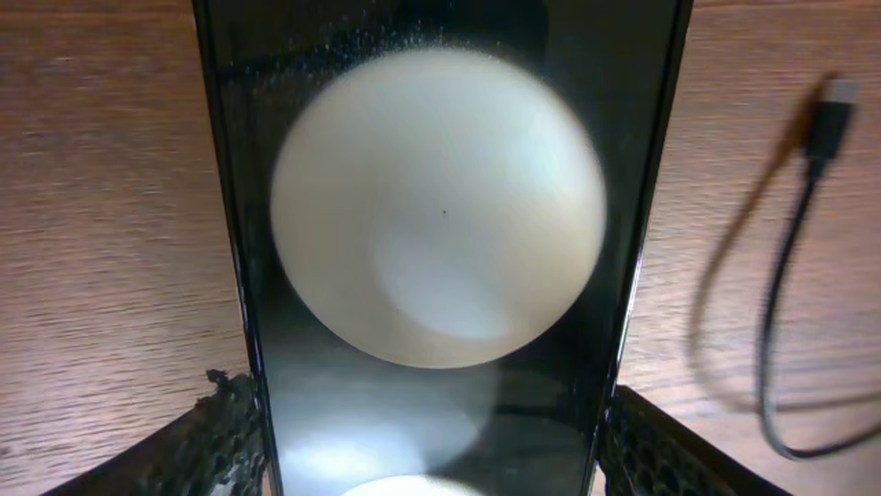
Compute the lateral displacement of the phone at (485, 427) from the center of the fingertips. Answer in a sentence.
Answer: With respect to the gripper tips, the lateral displacement of the phone at (485, 427) is 0.010 m to the right.
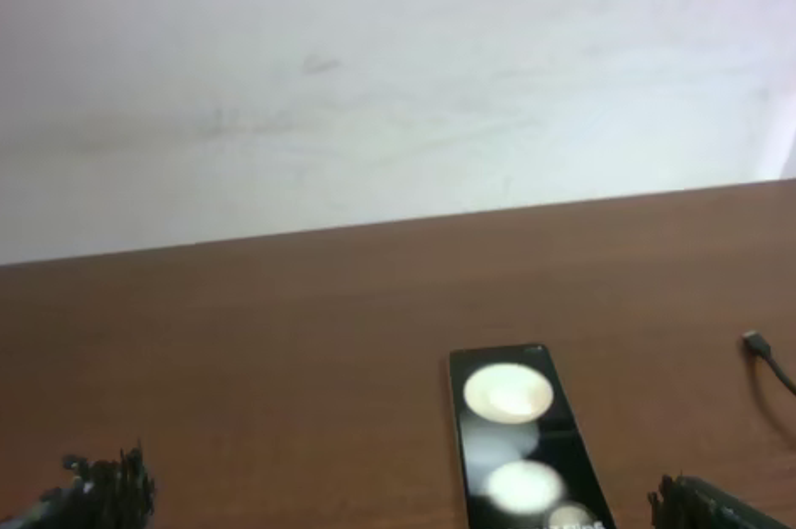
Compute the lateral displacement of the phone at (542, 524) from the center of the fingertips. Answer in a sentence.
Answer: With respect to the gripper tips, the lateral displacement of the phone at (542, 524) is 0.064 m to the right.
